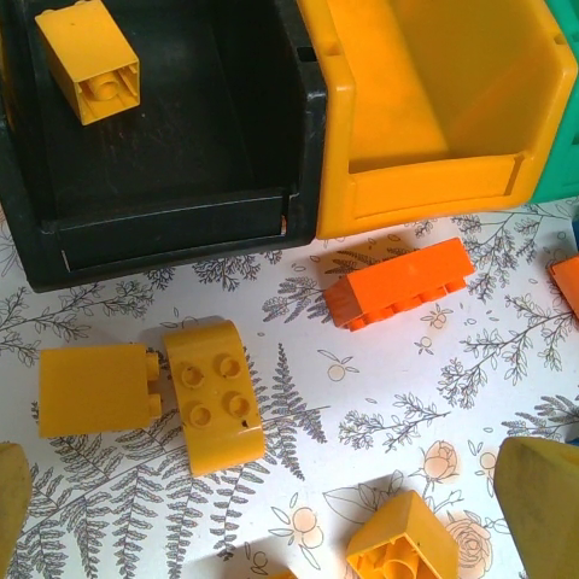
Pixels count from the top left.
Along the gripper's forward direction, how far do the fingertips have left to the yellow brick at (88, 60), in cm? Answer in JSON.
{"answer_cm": 16.0}

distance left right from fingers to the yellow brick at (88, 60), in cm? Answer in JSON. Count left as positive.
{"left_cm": 7.5}

